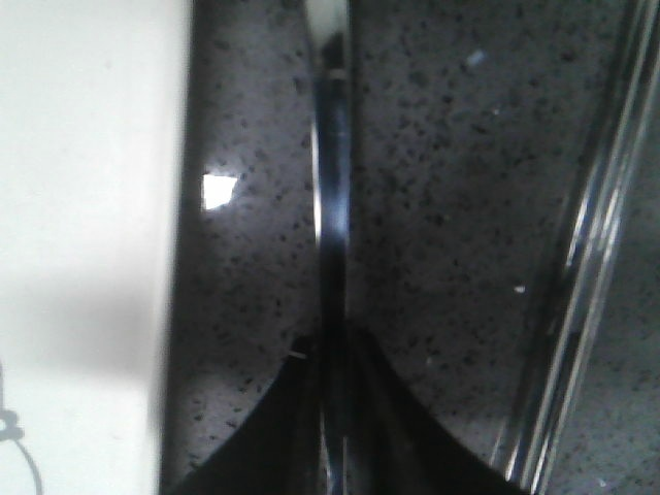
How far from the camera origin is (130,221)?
0.367 ft

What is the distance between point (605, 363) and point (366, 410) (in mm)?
82

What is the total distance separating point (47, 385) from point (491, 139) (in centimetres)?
11.9

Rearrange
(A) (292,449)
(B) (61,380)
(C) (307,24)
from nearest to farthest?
(A) (292,449)
(C) (307,24)
(B) (61,380)

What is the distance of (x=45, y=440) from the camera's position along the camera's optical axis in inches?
5.02

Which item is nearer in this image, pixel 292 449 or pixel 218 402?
pixel 292 449

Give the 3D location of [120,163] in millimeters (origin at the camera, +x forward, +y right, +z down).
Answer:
(108, -44, -15)

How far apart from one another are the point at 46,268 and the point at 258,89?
6.2 cm

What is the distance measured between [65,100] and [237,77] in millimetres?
35

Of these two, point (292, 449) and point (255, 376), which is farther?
point (255, 376)

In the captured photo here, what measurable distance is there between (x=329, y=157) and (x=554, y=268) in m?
0.061

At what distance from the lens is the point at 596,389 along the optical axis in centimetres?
13.5

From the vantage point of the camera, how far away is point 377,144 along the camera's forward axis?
11.2cm

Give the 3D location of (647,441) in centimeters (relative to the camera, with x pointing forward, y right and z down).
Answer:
(14.1, 8.9, 5.7)

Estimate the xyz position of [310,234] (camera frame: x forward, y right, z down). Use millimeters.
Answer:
(117, -4, 0)

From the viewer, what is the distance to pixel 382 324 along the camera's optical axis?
0.125m

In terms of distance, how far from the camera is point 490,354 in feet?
0.425

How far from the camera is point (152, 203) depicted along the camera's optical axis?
0.110m

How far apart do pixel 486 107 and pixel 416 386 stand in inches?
2.77

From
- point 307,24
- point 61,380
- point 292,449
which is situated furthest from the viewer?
point 61,380

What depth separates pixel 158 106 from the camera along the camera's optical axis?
0.104m

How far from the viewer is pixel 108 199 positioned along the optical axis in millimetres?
110

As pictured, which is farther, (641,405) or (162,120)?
(641,405)
